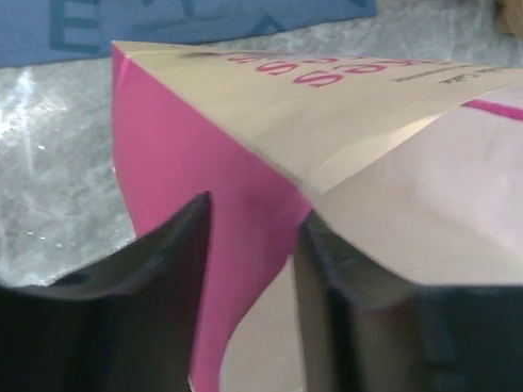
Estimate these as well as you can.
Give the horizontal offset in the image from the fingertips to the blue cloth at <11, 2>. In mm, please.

left 218

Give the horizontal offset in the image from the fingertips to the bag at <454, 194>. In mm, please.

right 134

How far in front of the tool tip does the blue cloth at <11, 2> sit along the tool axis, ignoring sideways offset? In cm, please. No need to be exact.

24

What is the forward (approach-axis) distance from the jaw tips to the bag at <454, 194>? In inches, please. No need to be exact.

3

